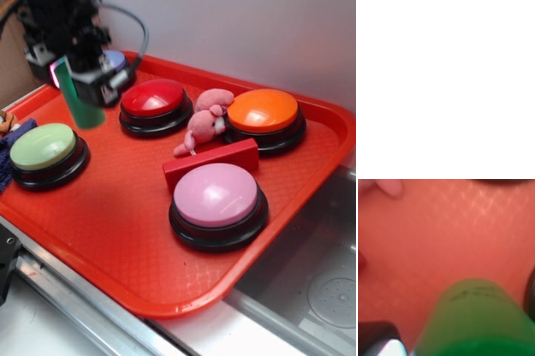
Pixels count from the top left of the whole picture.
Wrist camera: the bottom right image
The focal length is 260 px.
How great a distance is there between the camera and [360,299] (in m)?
0.171

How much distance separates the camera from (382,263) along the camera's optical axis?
0.169 metres

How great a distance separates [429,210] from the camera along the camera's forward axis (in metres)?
0.165

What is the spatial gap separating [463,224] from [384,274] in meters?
0.060

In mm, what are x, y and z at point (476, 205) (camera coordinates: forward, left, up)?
(163, -19, 40)

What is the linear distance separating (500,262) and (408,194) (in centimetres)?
7.3

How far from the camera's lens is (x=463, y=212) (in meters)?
0.164

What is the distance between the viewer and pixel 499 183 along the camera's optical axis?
161 mm

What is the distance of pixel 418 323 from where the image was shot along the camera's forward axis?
0.170 meters

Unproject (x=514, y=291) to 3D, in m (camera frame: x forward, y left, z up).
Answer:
(0.164, -0.044, -0.016)

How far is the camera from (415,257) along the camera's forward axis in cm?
16.8

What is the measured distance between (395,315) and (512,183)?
0.114m

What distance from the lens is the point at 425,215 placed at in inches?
6.51

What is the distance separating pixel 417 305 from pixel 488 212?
0.248ft

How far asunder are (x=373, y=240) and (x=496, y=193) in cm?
8.4

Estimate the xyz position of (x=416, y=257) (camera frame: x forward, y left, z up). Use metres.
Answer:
(0.167, 0.019, 0.007)

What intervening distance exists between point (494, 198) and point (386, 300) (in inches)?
3.76

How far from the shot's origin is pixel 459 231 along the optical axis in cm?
16.5
